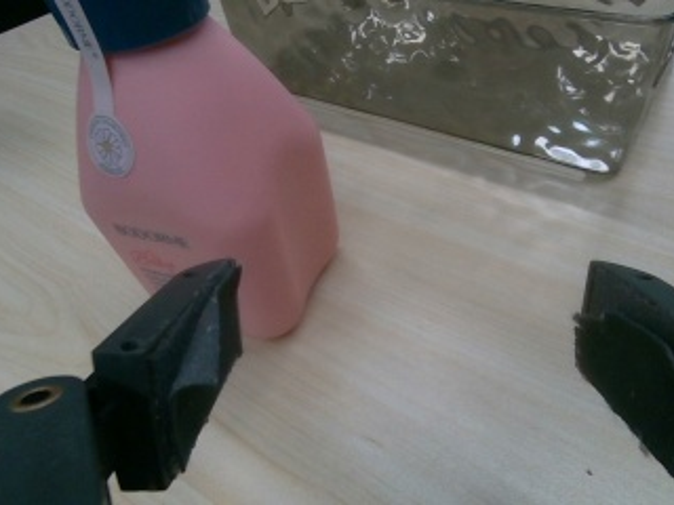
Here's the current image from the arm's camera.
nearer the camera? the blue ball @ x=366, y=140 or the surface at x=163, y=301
No blue ball in view, so I can't say.
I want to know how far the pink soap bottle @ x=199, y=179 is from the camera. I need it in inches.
5.2 in or so.
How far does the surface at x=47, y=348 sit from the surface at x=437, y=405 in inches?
roughly 6.5 in
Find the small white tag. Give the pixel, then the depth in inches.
x=110, y=144, 5.1 in
